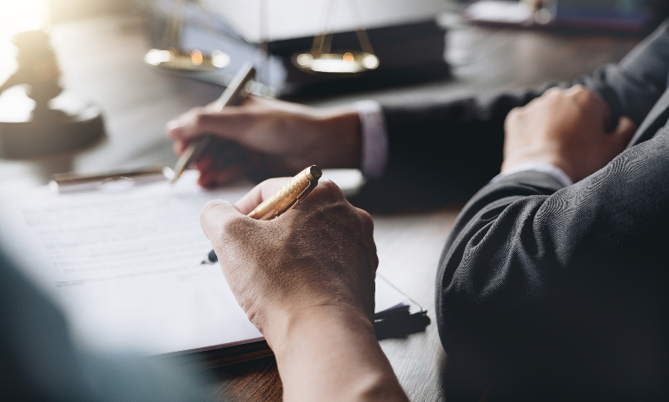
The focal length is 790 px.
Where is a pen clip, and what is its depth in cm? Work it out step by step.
Position in the image: (298, 198)
Endpoints: (274, 217), (317, 181)
Size in the image = sqrt((317 - 274)^2 + (217 - 181)^2) = 56 px
Physical size: about 3.4 cm
Depth = focal length * physical size / size in the image = 790 * 3.4 / 56 = 48.0 cm
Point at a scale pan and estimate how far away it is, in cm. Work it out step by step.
Position in the image: (335, 62)
Endpoints: (293, 62), (378, 62)
Size in the image = 378 - 293 = 85 px
Physical size: about 9.6 cm
Depth = focal length * physical size / size in the image = 790 * 9.6 / 85 = 89.2 cm
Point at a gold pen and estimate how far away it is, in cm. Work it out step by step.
Position in the image: (221, 103)
Endpoints: (172, 181), (252, 63)
Size in the image = sqrt((252 - 172)^2 + (181 - 63)^2) = 143 px
Physical size: about 13.6 cm
Depth = focal length * physical size / size in the image = 790 * 13.6 / 143 = 75.1 cm
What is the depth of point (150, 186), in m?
0.693
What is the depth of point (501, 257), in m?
0.503
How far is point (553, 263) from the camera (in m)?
0.476
